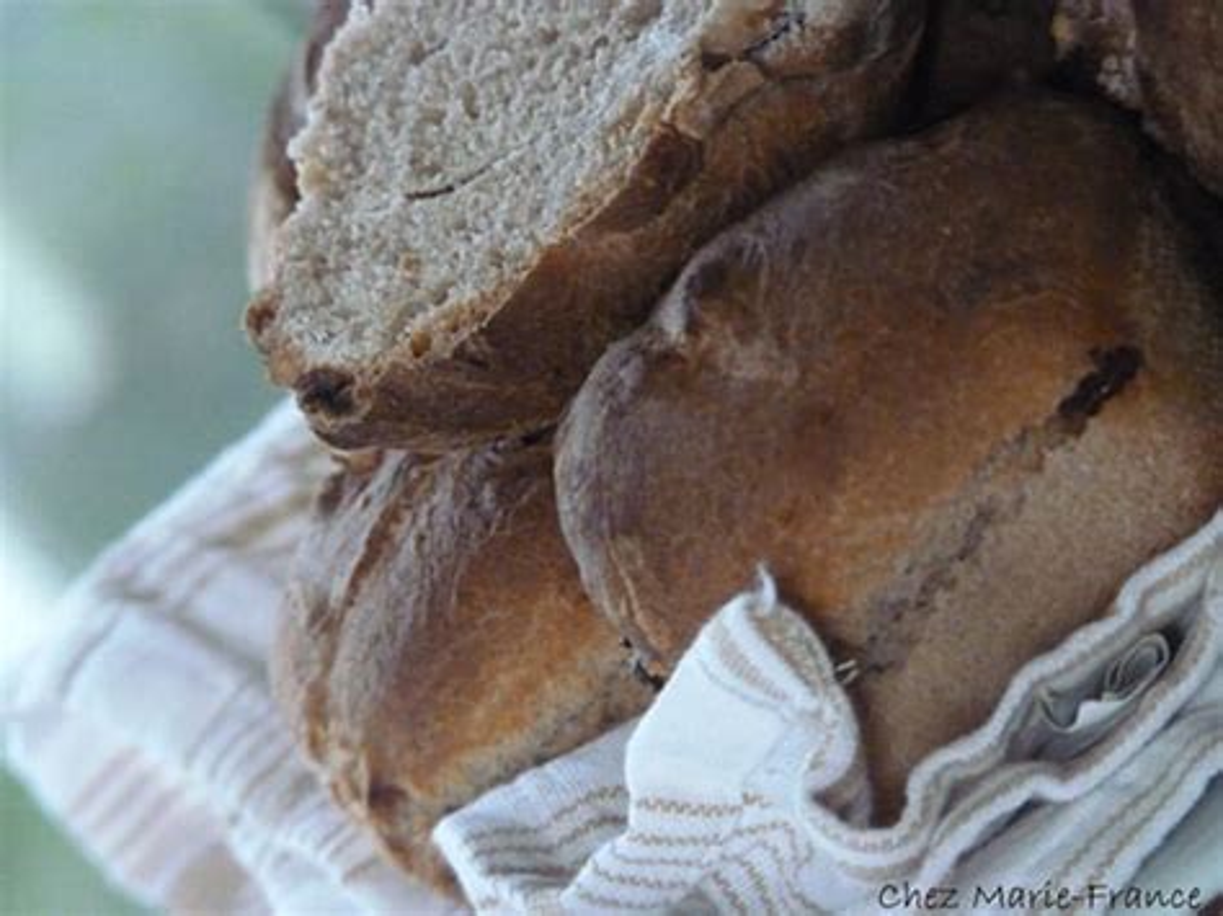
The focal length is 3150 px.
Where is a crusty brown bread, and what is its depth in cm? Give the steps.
Pixel: (442, 641)
Edge pixels: (406, 868), (468, 455)
Apparent size = √((468 - 406)² + (868 - 455)²) = 418 px
Real size ≈ 9.0 cm
Distance from the camera = focal length × real size / apparent size = 3150 × 9.0 / 418 = 67.8 cm
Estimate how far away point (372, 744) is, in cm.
68.8
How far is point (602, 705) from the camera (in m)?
0.67
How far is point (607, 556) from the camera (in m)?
0.61
